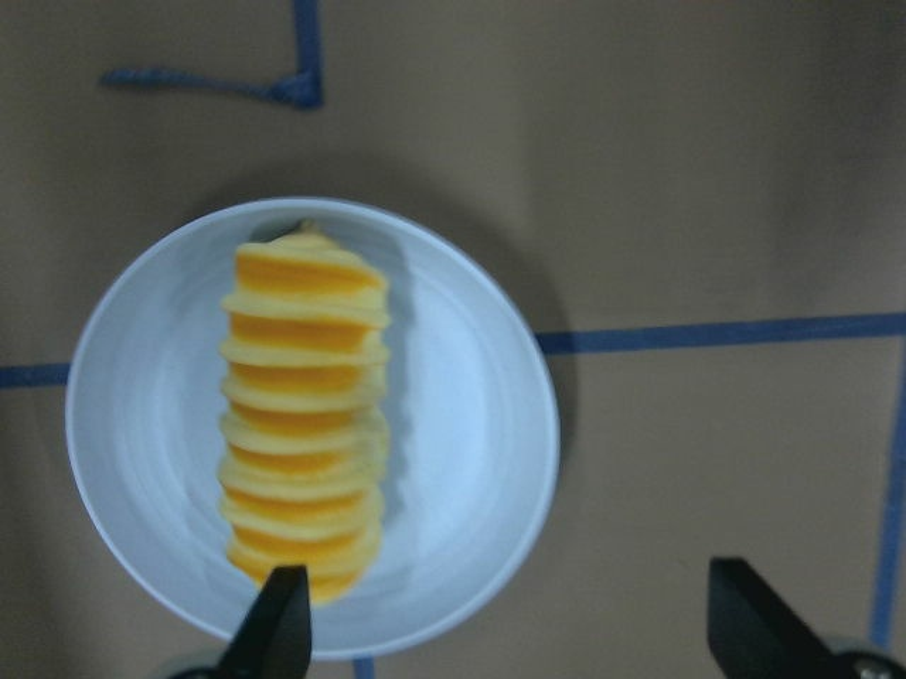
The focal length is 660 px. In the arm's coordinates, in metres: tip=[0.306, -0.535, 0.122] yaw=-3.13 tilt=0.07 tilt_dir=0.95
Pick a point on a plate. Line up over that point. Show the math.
Plate: pixel (470, 406)
Where the gripper would land: (496, 424)
Offset right in the picture ~ -0.011 m
Offset up in the picture ~ 0.007 m
Picture right, in the arm's axes = (cos(yaw), sin(yaw)) = (cos(-3.13), sin(-3.13)) = (-1.000, -0.012)
Picture up, in the arm's axes = (-sin(yaw), cos(yaw)) = (0.012, -1.000)
Move = offset right * picture right + offset up * picture up = -0.011 * (-1.000, -0.012) + 0.007 * (0.012, -1.000) = (0.011, -0.007) m
New position = tip + move = (0.306, -0.535) + (0.011, -0.007) = (0.317, -0.542) m
Distance to move = sqrt(0.011**2 + (-0.007)**2) = 0.013 m
Lined up already (within 0.02 m)? 0.013 < 0.02, so yes
